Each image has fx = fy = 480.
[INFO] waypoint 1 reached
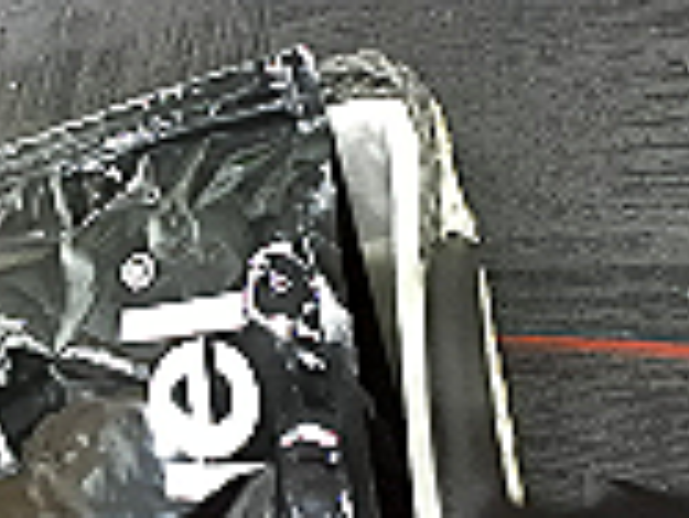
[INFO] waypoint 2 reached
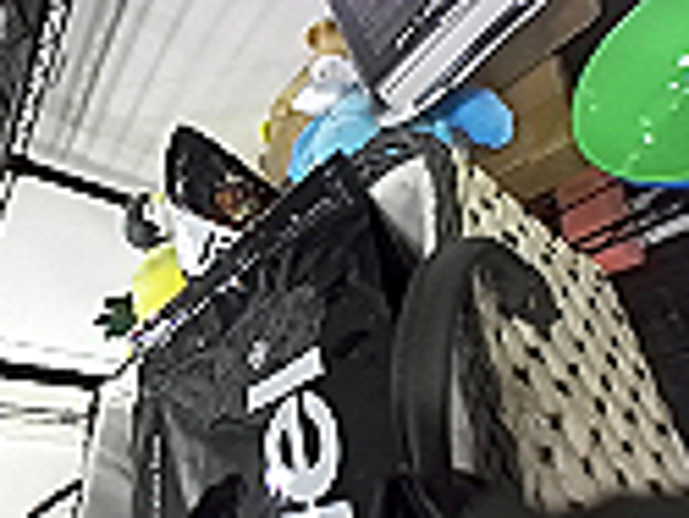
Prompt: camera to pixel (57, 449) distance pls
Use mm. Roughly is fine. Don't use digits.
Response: Two thousand five hundred twenty-eight millimetres.

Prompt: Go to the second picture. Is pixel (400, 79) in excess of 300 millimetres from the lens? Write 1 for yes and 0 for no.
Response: 1

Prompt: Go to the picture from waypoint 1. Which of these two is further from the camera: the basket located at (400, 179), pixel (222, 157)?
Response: Pixel (222, 157).

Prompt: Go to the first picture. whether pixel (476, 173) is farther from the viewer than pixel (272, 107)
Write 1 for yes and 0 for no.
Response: 1

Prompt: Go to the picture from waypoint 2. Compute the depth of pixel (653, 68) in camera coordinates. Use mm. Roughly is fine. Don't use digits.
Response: Three hundred forty-five millimetres.

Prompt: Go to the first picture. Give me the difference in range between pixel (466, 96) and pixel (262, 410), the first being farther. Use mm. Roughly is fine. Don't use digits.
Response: One hundred eighty-three millimetres.

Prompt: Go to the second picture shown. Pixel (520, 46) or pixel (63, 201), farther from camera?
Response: Pixel (63, 201).

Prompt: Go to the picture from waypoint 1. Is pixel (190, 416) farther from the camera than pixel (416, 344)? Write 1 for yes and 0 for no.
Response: 1

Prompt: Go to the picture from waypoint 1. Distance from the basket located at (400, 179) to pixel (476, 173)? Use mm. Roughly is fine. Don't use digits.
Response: One hundred ninety millimetres.

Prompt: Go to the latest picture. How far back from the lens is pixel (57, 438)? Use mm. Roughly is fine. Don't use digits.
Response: Two thousand five hundred forty-six millimetres.

